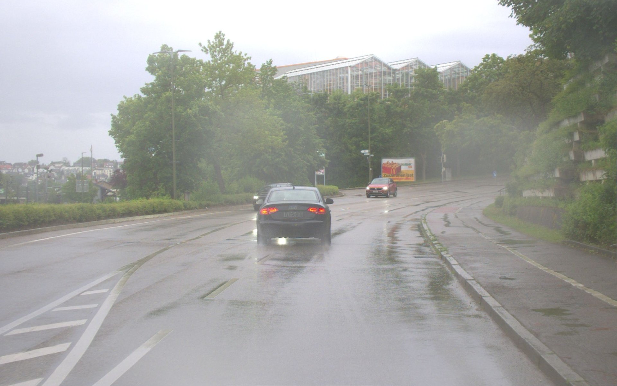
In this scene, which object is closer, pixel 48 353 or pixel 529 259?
pixel 48 353

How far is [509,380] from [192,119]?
4963cm

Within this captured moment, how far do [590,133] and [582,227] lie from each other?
9.41 metres

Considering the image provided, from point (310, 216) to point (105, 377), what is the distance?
17001 mm

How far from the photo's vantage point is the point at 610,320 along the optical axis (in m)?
10.7

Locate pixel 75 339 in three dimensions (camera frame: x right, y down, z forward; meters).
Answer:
(-2.09, 1.35, 9.98)

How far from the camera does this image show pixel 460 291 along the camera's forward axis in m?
14.5

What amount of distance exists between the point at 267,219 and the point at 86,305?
494 inches

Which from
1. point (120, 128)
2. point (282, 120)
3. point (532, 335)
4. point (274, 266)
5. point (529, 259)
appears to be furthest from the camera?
point (282, 120)

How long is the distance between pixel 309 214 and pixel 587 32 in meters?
13.1

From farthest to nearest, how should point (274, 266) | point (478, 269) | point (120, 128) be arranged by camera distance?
point (120, 128)
point (274, 266)
point (478, 269)

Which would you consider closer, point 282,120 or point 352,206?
point 352,206

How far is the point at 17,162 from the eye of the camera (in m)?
29.9

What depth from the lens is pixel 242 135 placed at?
210ft

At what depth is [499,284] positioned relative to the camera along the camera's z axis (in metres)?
14.4

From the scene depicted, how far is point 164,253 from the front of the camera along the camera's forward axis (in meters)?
21.2

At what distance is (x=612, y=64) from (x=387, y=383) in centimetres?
2780

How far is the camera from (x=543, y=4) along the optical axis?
35.7 metres

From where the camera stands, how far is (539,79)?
164 feet

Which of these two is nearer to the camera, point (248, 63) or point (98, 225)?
point (98, 225)

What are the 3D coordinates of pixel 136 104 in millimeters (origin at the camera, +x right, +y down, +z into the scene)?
(-9316, -4582, 60289)

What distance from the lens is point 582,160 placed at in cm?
3321

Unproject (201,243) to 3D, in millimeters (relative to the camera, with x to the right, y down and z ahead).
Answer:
(-2385, 1213, 24926)
